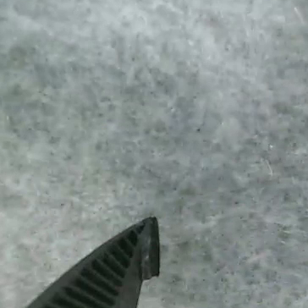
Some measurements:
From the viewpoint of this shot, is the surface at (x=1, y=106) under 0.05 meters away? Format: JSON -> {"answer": false}
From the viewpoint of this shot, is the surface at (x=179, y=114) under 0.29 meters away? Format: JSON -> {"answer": true}
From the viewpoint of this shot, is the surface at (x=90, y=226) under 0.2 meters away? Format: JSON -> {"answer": true}
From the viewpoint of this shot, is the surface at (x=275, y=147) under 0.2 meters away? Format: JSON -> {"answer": true}
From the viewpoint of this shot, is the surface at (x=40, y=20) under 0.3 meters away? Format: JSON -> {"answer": true}
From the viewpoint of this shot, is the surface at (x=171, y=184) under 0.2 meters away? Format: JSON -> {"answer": true}
